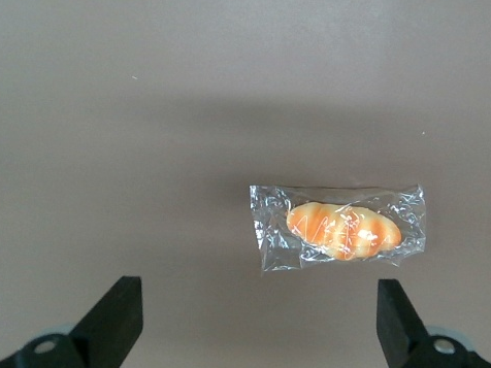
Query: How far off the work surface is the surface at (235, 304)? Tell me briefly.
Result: The surface at (235, 304) is 0.0 cm above the work surface.
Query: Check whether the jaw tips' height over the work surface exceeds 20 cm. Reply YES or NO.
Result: YES.
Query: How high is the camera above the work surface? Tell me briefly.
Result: The lens's height over the work surface is 44.7 cm.
